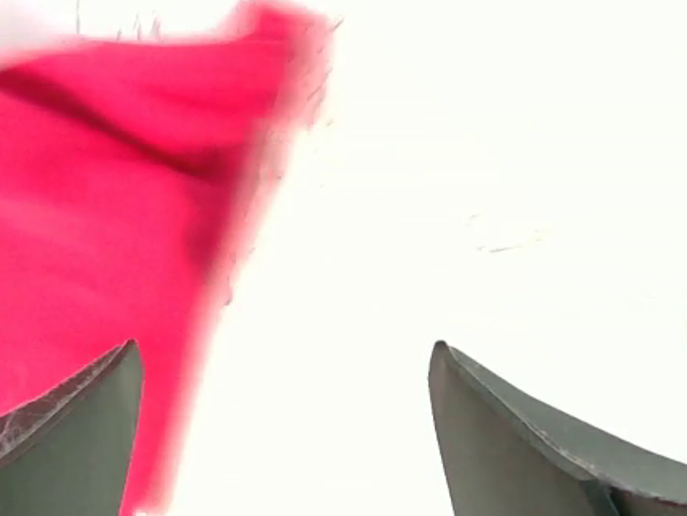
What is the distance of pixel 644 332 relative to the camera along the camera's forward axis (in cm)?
18.1

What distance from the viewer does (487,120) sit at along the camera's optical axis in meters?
0.20

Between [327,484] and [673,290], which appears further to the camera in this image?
[327,484]

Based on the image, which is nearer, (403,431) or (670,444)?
(670,444)

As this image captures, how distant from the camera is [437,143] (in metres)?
0.20

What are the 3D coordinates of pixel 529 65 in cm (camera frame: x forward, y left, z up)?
(19.1, -5.4, 5.6)

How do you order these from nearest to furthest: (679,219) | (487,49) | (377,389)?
(679,219) < (487,49) < (377,389)

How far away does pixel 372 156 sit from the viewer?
8.44 inches

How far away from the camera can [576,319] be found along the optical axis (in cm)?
18.9

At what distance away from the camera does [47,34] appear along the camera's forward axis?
0.28 meters

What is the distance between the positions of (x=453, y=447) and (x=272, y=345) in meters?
0.12

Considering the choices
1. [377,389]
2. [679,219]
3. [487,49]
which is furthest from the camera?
[377,389]

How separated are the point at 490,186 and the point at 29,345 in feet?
0.62

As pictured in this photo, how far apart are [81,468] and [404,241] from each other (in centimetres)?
13.2

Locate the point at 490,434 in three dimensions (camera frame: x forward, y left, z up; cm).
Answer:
(10.8, -2.5, -3.0)

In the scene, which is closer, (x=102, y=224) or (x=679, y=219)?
(x=679, y=219)

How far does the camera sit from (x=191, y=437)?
10.05 inches

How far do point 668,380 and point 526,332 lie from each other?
0.129ft

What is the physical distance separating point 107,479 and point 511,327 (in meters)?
0.13

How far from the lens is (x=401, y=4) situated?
208mm

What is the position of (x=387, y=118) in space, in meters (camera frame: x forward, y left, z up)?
(0.212, -0.014, 0.046)

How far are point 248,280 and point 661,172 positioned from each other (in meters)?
0.14

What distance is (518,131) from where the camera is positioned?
0.635 feet
